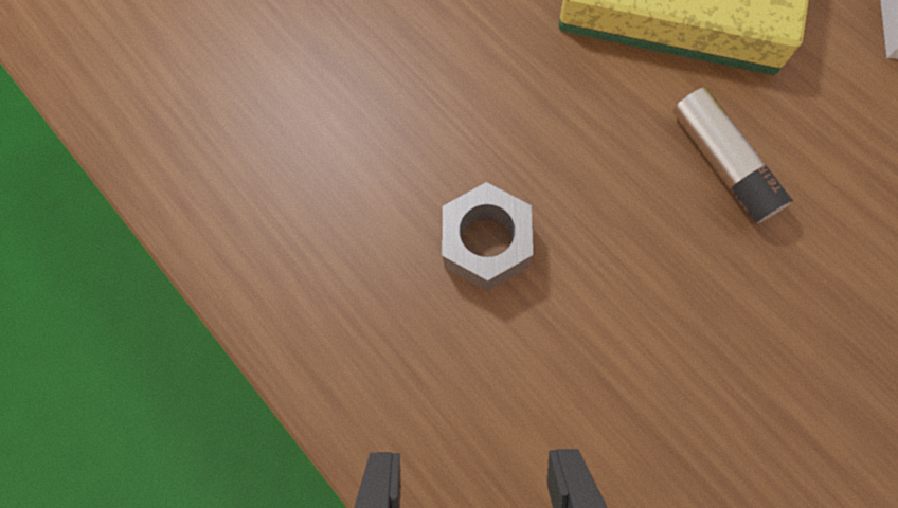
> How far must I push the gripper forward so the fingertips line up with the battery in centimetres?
~16.3 cm
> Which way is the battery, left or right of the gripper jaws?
Right
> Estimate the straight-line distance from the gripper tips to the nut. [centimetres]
~16.1 cm
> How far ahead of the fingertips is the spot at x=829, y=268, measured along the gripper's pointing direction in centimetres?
~14.6 cm
